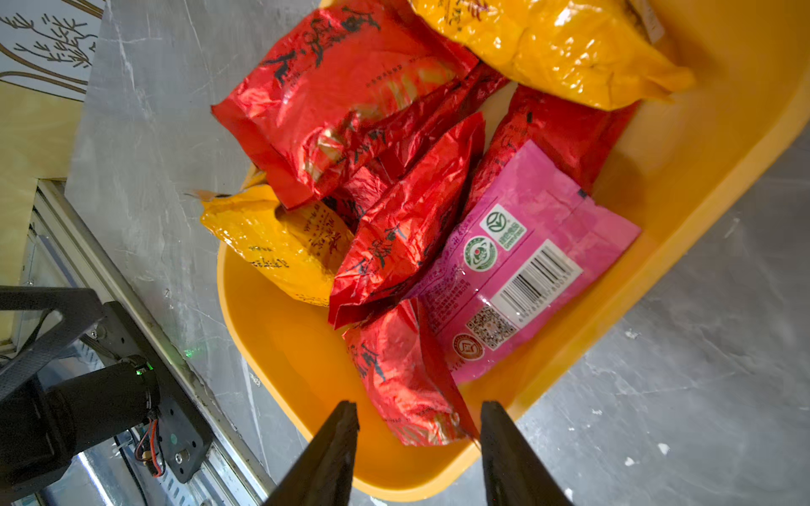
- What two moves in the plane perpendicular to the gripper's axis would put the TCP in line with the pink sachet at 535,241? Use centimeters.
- right: 4.8 cm, then up: 4.2 cm
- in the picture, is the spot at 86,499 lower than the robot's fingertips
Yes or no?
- yes
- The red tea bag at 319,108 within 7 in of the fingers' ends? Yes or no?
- yes
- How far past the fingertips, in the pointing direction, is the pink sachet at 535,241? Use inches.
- approximately 1.6 in
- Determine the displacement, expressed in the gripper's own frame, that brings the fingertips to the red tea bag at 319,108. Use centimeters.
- left: 3.7 cm, then up: 8.6 cm, then forward: 5.9 cm
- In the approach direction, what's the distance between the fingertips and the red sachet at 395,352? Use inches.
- approximately 0.8 in
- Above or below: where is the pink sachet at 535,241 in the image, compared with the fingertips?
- above
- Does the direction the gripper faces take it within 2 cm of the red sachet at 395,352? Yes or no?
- yes
